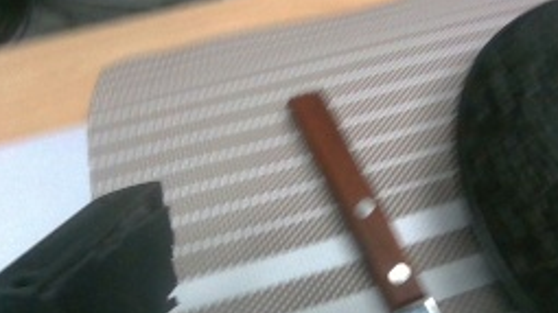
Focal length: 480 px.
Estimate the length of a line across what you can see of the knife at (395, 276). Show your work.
Physical size ≈ 1.3 cm
Edges: (377, 285), (413, 268)
Size in the image = √((413 - 377)² + (285 - 268)²) = 40 px
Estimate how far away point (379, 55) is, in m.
0.228
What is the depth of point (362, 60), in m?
0.226
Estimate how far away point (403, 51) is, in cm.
22.9
